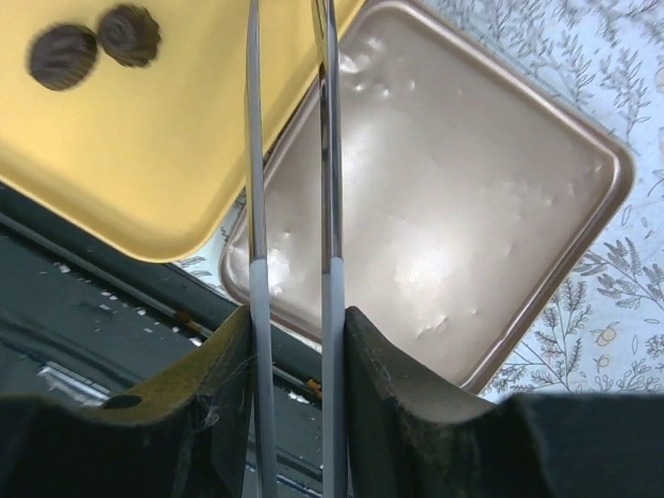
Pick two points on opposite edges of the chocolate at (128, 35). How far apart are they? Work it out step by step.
Physical size ~ 2.8 cm
Edge pixels: (98, 35), (159, 35)
Size in the image = 159 - 98 = 61 px
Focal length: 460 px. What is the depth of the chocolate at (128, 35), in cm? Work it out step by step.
Distance from the camera = focal length * physical size / size in the image = 460 * 2.8 / 61 = 21.1 cm
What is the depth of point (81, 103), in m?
0.237
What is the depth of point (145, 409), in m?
0.069
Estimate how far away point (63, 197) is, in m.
0.247
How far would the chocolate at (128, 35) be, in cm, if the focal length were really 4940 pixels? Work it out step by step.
Distance from the camera = focal length * physical size / size in the image = 4940 * 2.8 / 61 = 226.8 cm
